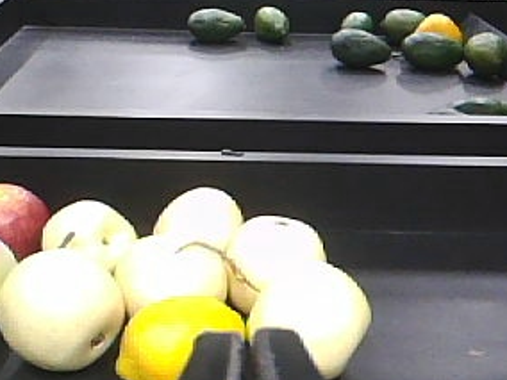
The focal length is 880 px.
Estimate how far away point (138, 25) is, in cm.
156.8
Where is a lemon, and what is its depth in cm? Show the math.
Pixel: (157, 345)
Opposite edges: (121, 377), (218, 300)
Apparent size = √((218 - 121)² + (377 - 300)²) = 124 px
Actual size ≈ 8.0 cm
Depth = focal length · actual size / apparent size = 880 · 8.0 / 124 = 56.8 cm
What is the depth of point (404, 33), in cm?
144.8
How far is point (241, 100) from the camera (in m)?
1.178
